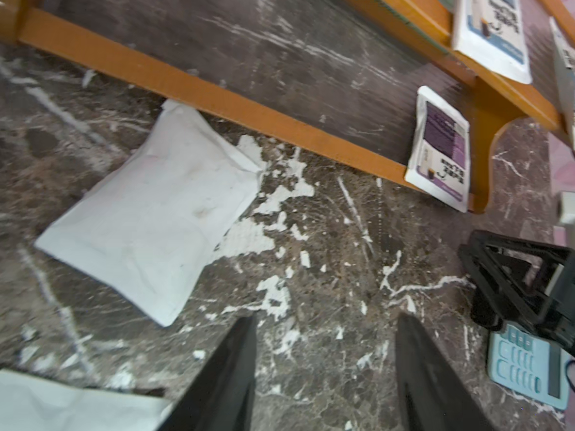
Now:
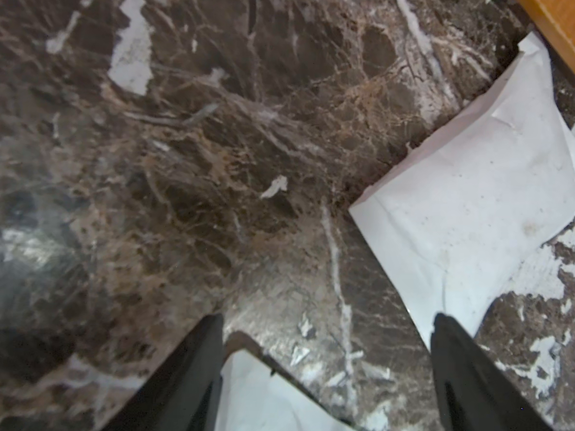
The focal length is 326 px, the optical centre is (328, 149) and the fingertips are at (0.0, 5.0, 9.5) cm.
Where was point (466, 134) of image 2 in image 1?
[125, 171]
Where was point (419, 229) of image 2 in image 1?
[101, 240]
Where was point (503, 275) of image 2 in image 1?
[193, 247]
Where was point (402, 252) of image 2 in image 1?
[96, 258]
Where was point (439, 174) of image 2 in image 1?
[104, 202]
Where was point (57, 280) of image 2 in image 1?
out of view
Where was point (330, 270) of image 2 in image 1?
[41, 289]
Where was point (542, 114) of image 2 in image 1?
[187, 142]
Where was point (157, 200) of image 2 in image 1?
out of view
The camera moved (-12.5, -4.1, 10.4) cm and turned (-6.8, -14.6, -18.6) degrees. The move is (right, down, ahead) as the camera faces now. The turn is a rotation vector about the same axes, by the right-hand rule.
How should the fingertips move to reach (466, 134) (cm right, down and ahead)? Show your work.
Same point in image 1: (125, 171)
Lens distortion: small
With the camera's turn undone = (125, 171) rotated by (6.8, 14.6, 18.6) degrees = (233, 86)
Disparity in x = 233 - 466 = -233 px
Pixels from centre = 233 - 328 = -95 px
Depth = (focal length · move right - pixels from centre · move ahead) / disparity = (326 · (-12.5) - (-95) · 10.4) / (-233) = (-4075 - (-988)) / (-233) = -3087 / (-233) = 13.2 cm
Right of the camera = (x - centre x) · depth / focal length = (466 - 328) · 13.2 / 326 = 5.6 cm
Down from the camera = (y - centre y) · depth / focal length = (134 - 149) · 13.2 / 326 = -0.6 cm
Offset = (right, down, depth) - fingertips = (5.6, -0.6, 13.2) - (0.0, 5.0, 9.5) = (5.6, -5.6, 3.7) cm
Is that point where the fingertips would close? no
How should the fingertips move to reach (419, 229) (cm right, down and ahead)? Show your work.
Same point in image 1: (101, 240)
Lens distortion: small
With the camera's turn undone = (101, 240) rotated by (6.8, 14.6, 18.6) degrees = (200, 137)
Disparity in x = 200 - 419 = -219 px
Pixels from centre = 200 - 328 = -128 px
Depth = (focal length · move right - pixels from centre · move ahead) / disparity = (326 · (-12.5) - (-128) · 10.4) / (-219) = (-4075 - (-1331.2)) / (-219) = -2743.8 / (-219) = 12.5 cm
Right of the camera ≈ 3.5 cm
Down from the camera ≈ 2.9 cm
Offset = (right, down, depth) - fingertips = (3.5, 2.9, 12.5) - (0.0, 5.0, 9.5) = (3.5, -2.1, 3.0) cm
Is that point where the fingertips would close? no
